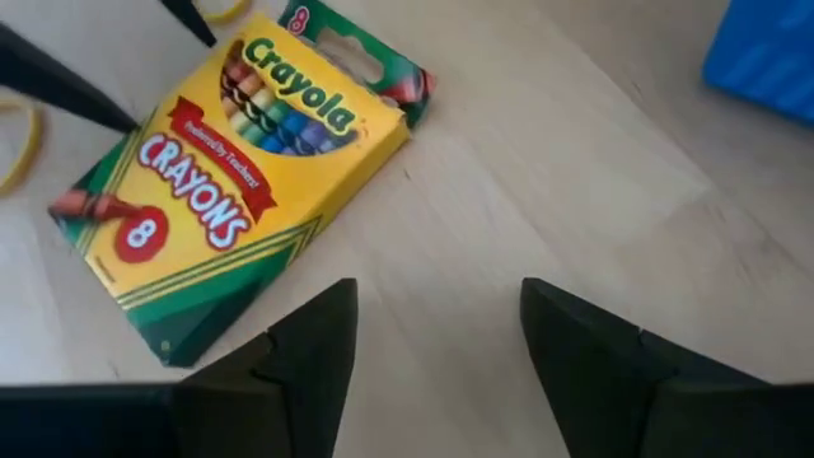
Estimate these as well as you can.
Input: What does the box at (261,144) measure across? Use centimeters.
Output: 9.5 centimeters
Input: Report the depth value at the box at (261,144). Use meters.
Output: The depth is 0.127 meters.
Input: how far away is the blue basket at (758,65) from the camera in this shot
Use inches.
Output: About 3.9 inches from the camera.
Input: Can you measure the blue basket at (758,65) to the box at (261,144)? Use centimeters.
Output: That's roughly 13.3 centimeters.
